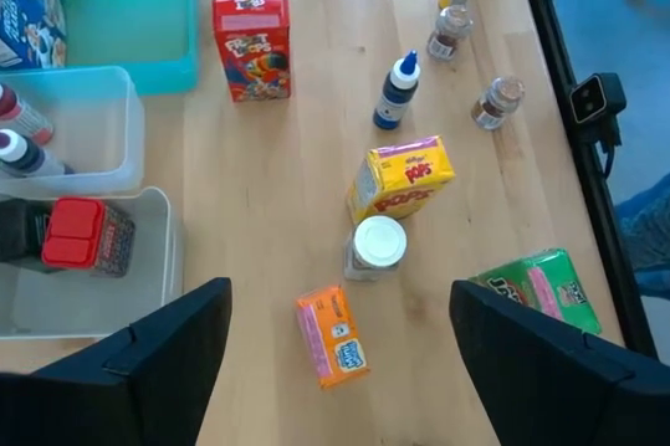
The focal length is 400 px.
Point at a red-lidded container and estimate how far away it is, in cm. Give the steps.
Position in the image: (90, 229)
Edges: (47, 227), (131, 245)
Size in the image = sqrt((131 - 47)**2 + (245 - 227)**2) = 86 px
Physical size ~ 8.5 cm
Depth = focal length * physical size / size in the image = 400 * 8.5 / 86 = 39.5 cm
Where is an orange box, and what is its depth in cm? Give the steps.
Position in the image: (327, 323)
Edges: (315, 291), (346, 379)
Size in the image = sqrt((346 - 315)**2 + (379 - 291)**2) = 93 px
Physical size ~ 6.9 cm
Depth = focal length * physical size / size in the image = 400 * 6.9 / 93 = 29.7 cm
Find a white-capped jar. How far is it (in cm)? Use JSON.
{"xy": [377, 241], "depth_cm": 34.4}
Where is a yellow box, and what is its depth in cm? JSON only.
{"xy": [407, 170], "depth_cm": 34.1}
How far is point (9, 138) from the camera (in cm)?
37.5
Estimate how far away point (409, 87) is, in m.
0.410
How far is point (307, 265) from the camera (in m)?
0.447
